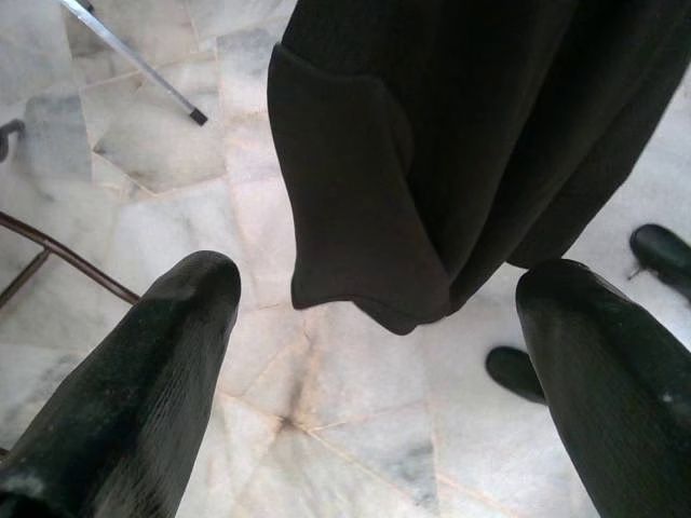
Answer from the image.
The spot at [442, 355] further away than the spot at [42, 296]? Answer: No.
Of the spot at [470, 355] and the spot at [148, 82], which one is farther from the camera? Answer: spot at [148, 82]
In this image, which is closer: the spot at [222, 128] or the spot at [418, 357]? Answer: spot at [418, 357]
the depth at the spot at [651, 273] in cm? Number only. Answer: 69
